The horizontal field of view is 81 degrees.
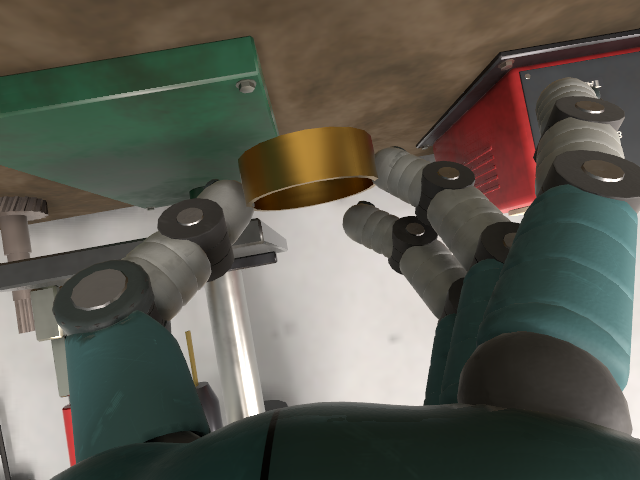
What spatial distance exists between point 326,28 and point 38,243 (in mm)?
761

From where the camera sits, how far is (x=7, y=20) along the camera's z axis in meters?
0.218

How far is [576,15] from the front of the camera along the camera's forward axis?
327 millimetres

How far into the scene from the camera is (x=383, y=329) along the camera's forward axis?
0.758 meters

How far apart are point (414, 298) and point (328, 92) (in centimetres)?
49.7

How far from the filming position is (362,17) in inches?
10.84

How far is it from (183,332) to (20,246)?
312 millimetres

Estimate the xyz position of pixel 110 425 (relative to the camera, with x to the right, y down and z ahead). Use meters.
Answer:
(-0.039, 0.035, 0.070)

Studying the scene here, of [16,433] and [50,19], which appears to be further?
[16,433]

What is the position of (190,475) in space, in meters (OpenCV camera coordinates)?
(-0.012, 0.022, 0.035)

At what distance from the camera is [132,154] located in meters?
0.383

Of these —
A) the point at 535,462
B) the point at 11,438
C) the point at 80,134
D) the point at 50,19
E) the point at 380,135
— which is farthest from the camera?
the point at 11,438

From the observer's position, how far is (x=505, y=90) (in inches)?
15.80

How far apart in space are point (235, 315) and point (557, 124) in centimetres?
52.2

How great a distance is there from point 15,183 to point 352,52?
0.472 metres

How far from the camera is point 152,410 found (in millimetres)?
73

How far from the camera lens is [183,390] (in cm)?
8.1

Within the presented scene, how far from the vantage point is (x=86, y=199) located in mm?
636

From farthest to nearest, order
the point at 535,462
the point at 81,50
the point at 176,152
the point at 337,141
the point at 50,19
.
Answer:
1. the point at 176,152
2. the point at 81,50
3. the point at 50,19
4. the point at 337,141
5. the point at 535,462

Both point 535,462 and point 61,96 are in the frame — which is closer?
point 535,462

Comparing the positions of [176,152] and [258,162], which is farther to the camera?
[176,152]

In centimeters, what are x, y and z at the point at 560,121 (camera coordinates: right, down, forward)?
(6.1, -3.0, 9.5)

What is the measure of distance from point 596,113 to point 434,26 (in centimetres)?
25.5
